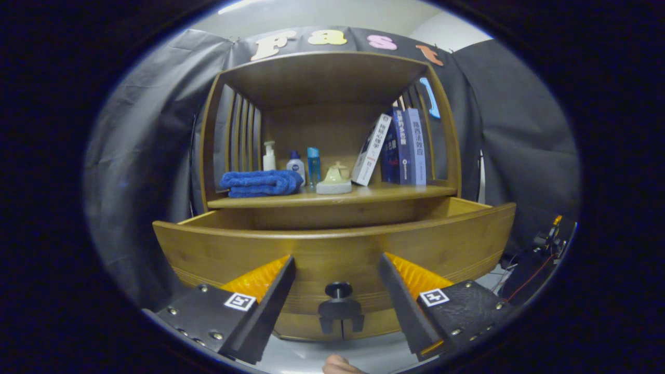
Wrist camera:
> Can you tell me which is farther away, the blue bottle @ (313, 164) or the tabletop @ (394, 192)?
Depth comparison of the blue bottle @ (313, 164) and the tabletop @ (394, 192): the farther is the blue bottle.
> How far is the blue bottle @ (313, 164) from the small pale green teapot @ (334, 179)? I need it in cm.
The direct distance between the blue bottle @ (313, 164) and the small pale green teapot @ (334, 179) works out to 22.1 cm.
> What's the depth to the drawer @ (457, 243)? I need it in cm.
Relative to the camera, the drawer @ (457, 243) sits at a depth of 14.4 cm.
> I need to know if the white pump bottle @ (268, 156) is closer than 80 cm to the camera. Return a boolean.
True
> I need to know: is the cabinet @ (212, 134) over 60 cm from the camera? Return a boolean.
False
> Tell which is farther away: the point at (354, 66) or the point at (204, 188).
Of the pair the point at (354, 66) and the point at (204, 188), the one farther out is the point at (354, 66).
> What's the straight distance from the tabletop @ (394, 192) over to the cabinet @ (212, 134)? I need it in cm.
Between the tabletop @ (394, 192) and the cabinet @ (212, 134), the distance is 41.7 cm.
